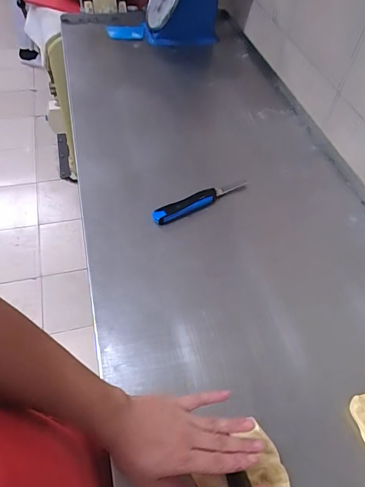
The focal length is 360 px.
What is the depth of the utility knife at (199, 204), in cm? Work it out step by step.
Edges: (153, 220), (246, 182)
Actual size parallel to the image plane: about 21.6 cm
Size in the image = sqrt((246 - 153)^2 + (220 - 182)^2) = 100 px
Distance = focal length * actual size / size in the image = 360 * 21.6 / 100 = 77.8 cm
